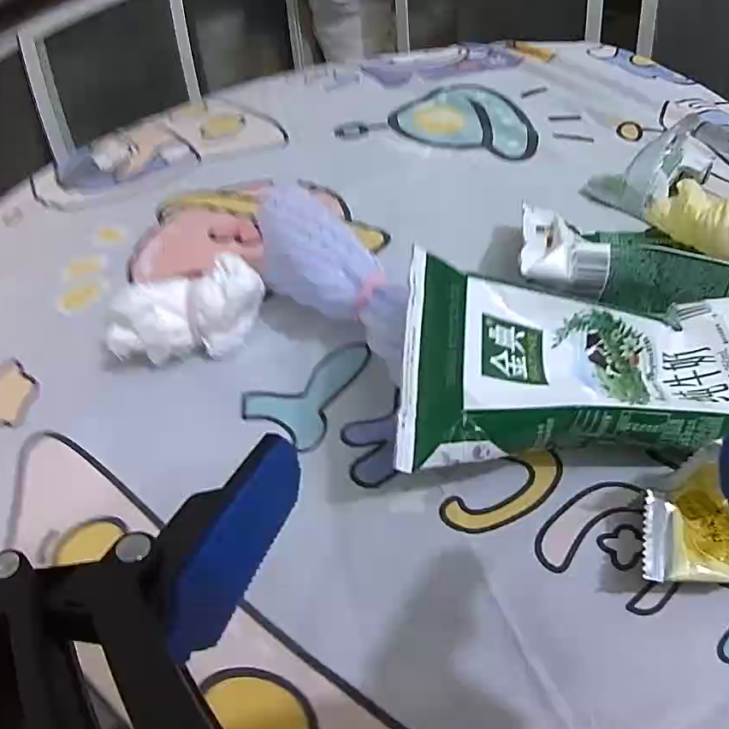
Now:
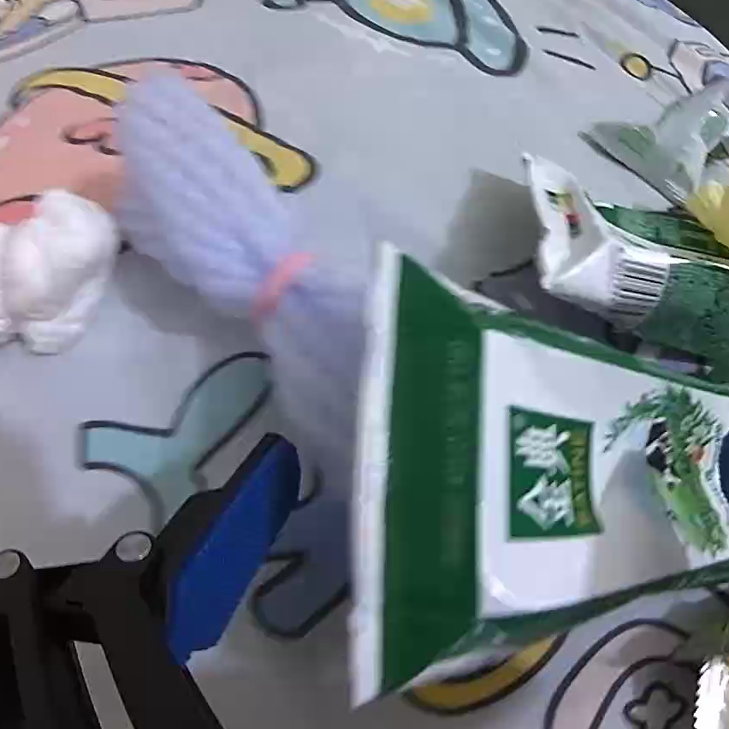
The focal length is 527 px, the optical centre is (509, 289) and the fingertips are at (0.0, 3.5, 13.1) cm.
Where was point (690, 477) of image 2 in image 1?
[630, 375]
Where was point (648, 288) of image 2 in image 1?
[598, 267]
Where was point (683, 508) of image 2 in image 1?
[618, 387]
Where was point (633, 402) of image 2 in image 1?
[569, 318]
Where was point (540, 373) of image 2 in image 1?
[504, 301]
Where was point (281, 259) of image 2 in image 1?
[368, 277]
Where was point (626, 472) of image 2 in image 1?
[570, 360]
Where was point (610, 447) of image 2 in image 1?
[557, 345]
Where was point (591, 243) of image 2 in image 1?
[557, 246]
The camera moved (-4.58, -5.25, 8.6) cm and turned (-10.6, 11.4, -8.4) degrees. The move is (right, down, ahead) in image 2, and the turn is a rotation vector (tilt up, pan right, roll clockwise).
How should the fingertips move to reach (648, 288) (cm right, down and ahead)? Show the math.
Same point in image 1: (598, 267)
Lens distortion: small
Without the rotation = (598, 267) rotated by (10.6, -11.4, 8.4) degrees = (503, 174)
Disparity in x = 503 - 648 = -145 px
Pixels from centre = 503 - 509 = -6 px
Depth = (focal length · move right - pixels from centre · move ahead) / disparity = (527 · (-4.58) - (-6) · 8.6) / (-145) = (-2413.66 - (-51.6)) / (-145) = -2362.06 / (-145) = 16.3 cm
Right of the camera = (x - centre x) · depth / focal length = (648 - 509) · 16.3 / 527 = 4.3 cm
Down from the camera = (y - centre y) · depth / focal length = (288 - 289) · 16.3 / 527 = 0.0 cm
From the fingertips = (right, down, depth) - fingertips = (4.3, 0.0, 16.3) - (0.0, 3.5, 13.1) = (4.3, -3.5, 3.2) cm
Is that point where the fingertips would close? no
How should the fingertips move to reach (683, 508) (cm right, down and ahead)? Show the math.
Same point in image 1: (618, 387)
Lens distortion: too large to triangulate
Depth by eye ≈ 11.5 cm
Right of the camera ≈ 4.2 cm
Down from the camera ≈ 5.3 cm
From the fingertips = (right, down, depth) - fingertips = (4.2, 5.3, 11.5) - (0.0, 3.5, 13.1) = (4.2, 1.8, -1.6) cm
Is that point where the fingertips would close? maybe
